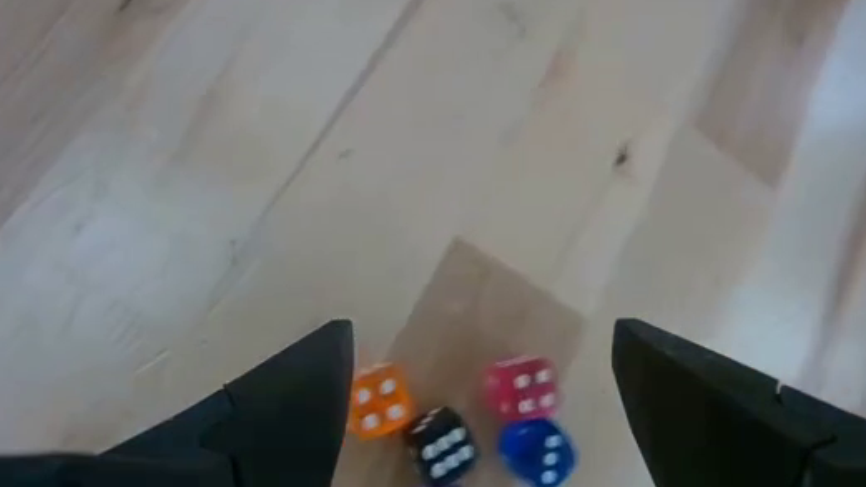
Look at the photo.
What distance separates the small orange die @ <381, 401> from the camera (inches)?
4.7 in or so.
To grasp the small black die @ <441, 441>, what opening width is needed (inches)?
Probably around 0.5 in.
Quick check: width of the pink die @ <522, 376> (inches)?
Something like 0.7 in.
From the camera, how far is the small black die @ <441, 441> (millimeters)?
122 mm.
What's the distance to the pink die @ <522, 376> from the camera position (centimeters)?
Around 13.0 cm.
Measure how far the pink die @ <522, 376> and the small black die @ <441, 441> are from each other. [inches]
About 1.0 in apart.
